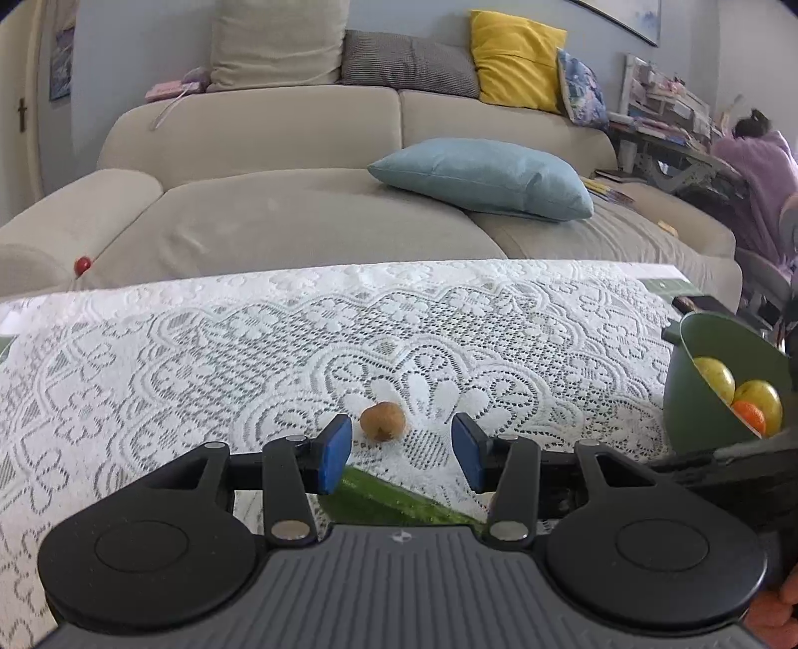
(1) How wide does the hand have to open to take the small brown fruit at (383, 422)? (in cm)
Solution: 2.8
(2) how far away is the green bowl at (699, 422) from the camera in this shot
(in cm)
Solution: 18.6
(3) Estimate how far from the lens the small brown fruit at (383, 422) is. (in cm)
Solution: 22.7
(4) Of the yellow-green fruit at (713, 370) and the blue cushion at (492, 176), which one is farther from the camera?
Solution: blue cushion
